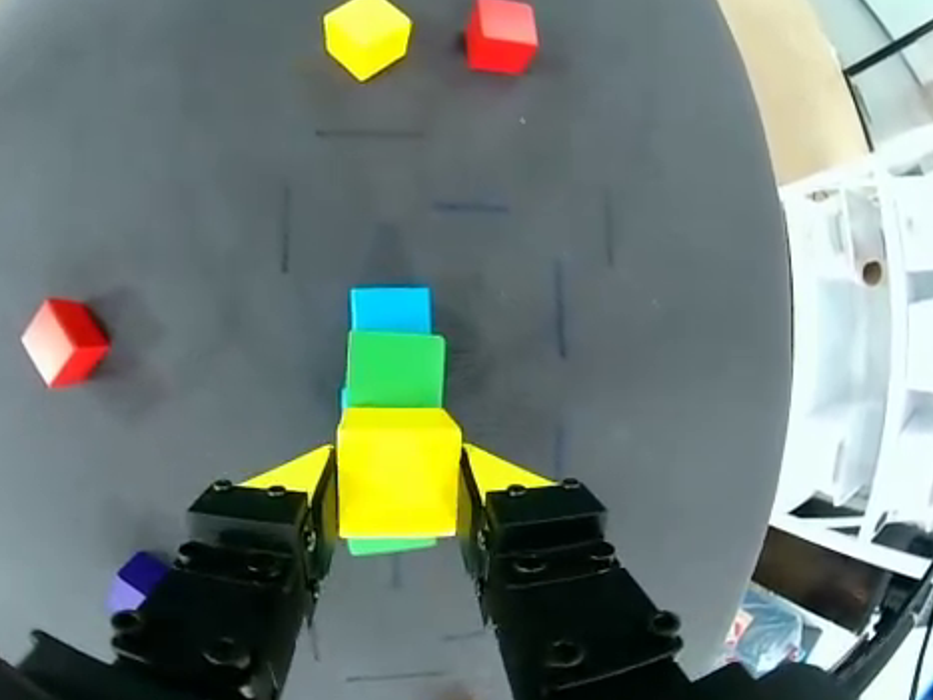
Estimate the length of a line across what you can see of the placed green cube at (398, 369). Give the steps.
True span ≈ 3.0 cm
Endpoints: (348, 369), (444, 369)
Apparent span = 444 - 348 = 96 px
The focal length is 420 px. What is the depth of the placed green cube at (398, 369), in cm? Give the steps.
Distance = focal length * true span / apparent span = 420 * 3.0 / 96 = 13.1 cm
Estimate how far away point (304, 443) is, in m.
0.177
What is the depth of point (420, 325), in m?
0.157
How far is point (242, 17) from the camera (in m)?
0.190
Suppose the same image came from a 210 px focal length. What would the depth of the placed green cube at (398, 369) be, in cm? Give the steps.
Distance = focal length * true span / apparent span = 210 * 3.0 / 96 = 6.6 cm
